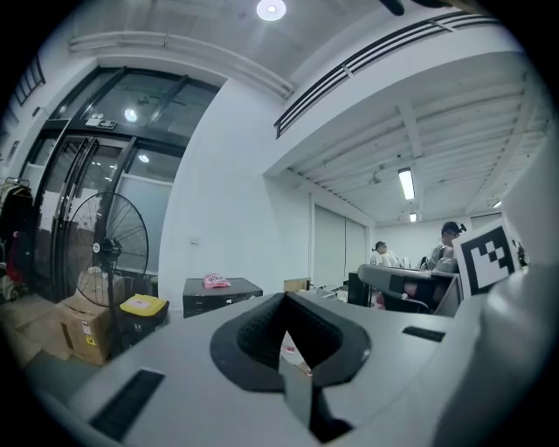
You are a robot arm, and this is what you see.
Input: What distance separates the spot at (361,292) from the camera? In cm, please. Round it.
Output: about 225 cm
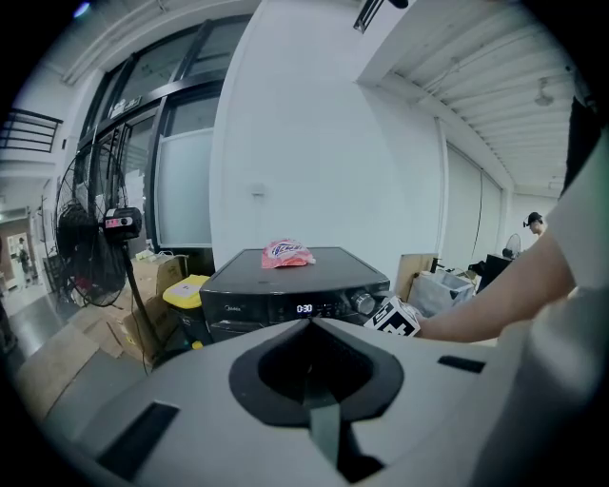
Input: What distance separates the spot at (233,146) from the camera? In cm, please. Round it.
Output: about 87 cm
